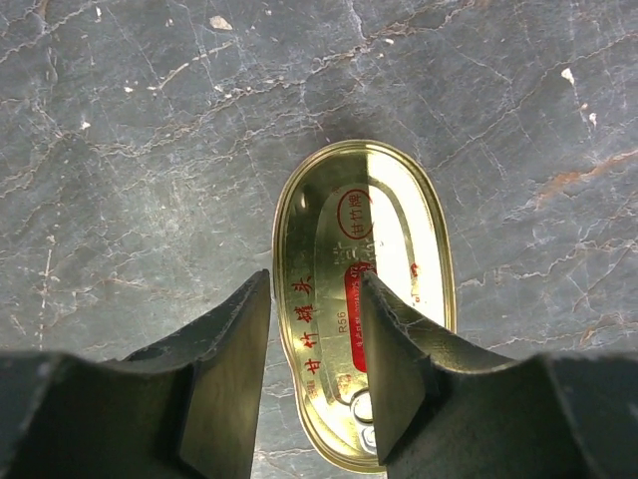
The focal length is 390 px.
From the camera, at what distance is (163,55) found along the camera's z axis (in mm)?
172

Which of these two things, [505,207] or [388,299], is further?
[505,207]

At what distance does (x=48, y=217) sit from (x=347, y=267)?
14.8 centimetres

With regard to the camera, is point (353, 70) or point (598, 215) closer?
point (353, 70)

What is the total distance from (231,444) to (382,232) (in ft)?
0.34

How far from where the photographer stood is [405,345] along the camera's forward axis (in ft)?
0.26

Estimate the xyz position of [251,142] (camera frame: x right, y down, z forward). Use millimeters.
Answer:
(-31, -46, 183)

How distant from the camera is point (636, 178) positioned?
19.4 cm

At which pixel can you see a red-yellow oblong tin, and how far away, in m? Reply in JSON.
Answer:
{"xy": [333, 255], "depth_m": 0.159}

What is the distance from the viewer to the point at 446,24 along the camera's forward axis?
0.17 meters

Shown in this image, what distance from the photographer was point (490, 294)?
0.21 m

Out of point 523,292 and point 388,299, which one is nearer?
point 388,299

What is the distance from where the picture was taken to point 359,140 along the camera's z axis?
0.597 feet

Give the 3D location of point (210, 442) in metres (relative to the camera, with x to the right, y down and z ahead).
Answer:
(-0.020, 0.036, 0.070)

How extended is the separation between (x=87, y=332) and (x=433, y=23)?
0.23 m

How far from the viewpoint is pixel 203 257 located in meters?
0.20

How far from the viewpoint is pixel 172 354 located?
75 millimetres

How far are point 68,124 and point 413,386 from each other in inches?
7.44
